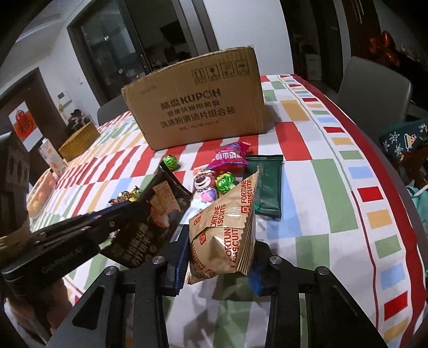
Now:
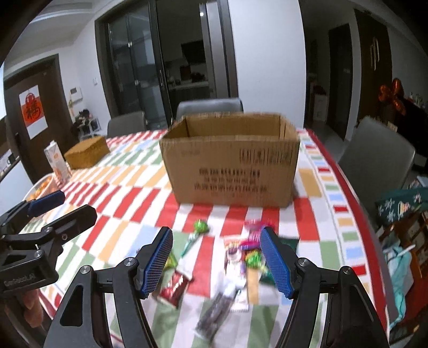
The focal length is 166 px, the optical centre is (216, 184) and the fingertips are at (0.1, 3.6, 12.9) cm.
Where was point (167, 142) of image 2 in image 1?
[127, 87]
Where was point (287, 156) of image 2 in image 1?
[243, 65]
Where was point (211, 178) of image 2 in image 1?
[174, 111]
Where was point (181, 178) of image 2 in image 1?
[148, 121]
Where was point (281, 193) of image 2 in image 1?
[251, 111]
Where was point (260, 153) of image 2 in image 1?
[213, 69]
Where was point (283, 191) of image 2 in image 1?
[253, 107]
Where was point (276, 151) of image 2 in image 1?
[229, 62]
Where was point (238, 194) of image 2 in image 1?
[206, 122]
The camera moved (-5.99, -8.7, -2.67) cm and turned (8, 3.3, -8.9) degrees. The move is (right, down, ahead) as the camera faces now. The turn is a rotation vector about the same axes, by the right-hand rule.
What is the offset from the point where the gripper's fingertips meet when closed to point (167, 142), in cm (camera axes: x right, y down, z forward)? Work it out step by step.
Match in image 1: (127, 87)
Lens distortion: too large to triangulate
Estimated depth ≈ 25.9 cm
Right of the camera ≈ -8.1 cm
Down from the camera ≈ -6.9 cm
Offset = (right, down, depth) − fingertips = (-8.1, -6.9, 25.9) − (0.1, 3.6, 12.9) = (-8.2, -10.5, 13.0) cm
Would the fingertips close on that exact spot? no
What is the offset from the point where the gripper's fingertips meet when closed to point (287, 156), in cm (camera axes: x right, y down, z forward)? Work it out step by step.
Match in image 1: (243, 65)
Lens distortion: too large to triangulate
Estimated depth ≈ 23.5 cm
Right of the camera ≈ 10.9 cm
Down from the camera ≈ -4.3 cm
Offset = (right, down, depth) − fingertips = (10.9, -4.3, 23.5) − (0.1, 3.6, 12.9) = (10.8, -7.9, 10.6) cm
Would the fingertips close on that exact spot? no
